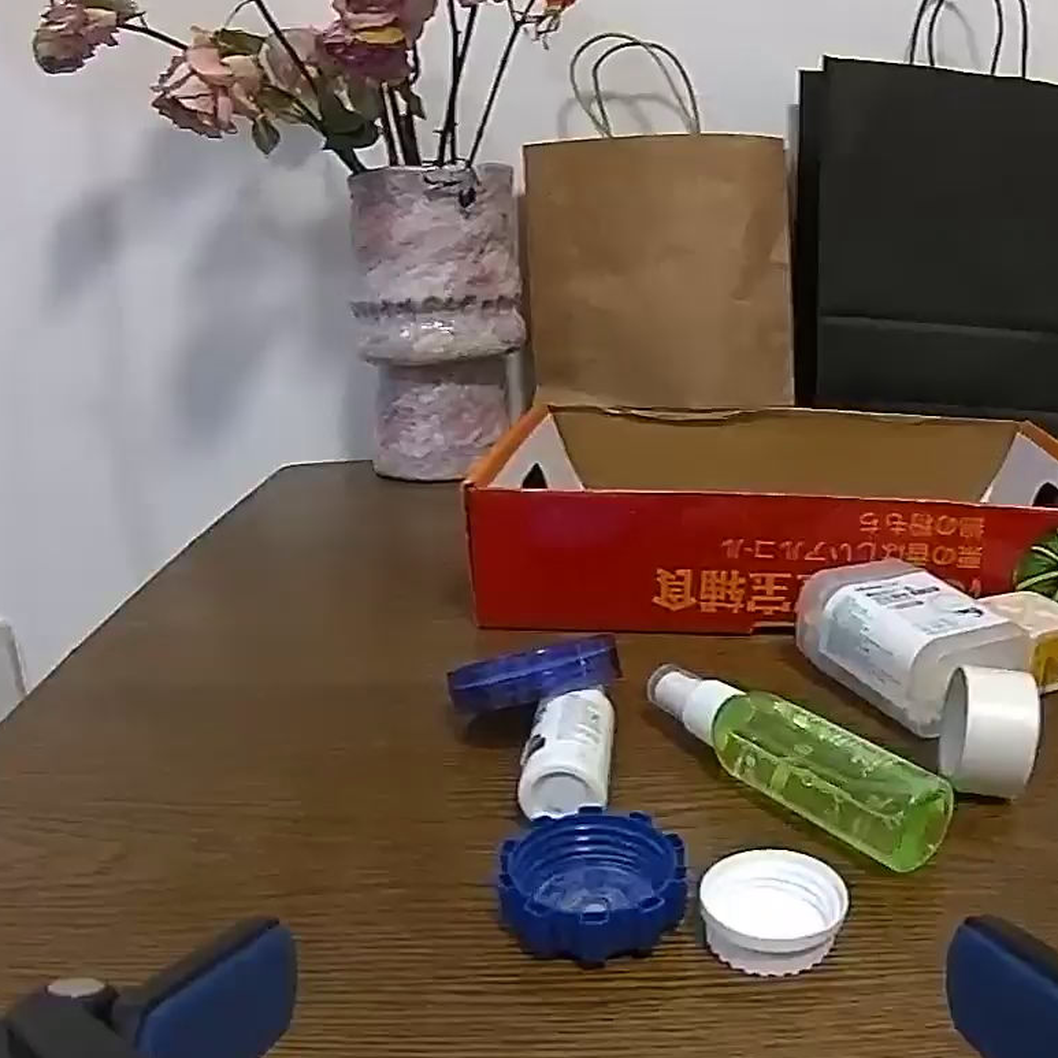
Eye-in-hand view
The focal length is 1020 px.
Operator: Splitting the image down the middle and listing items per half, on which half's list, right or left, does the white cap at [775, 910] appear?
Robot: Right.
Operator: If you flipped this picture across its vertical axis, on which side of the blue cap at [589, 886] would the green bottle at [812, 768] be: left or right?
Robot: Left.
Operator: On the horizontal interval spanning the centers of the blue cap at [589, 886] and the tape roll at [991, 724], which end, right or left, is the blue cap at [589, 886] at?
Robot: Left.
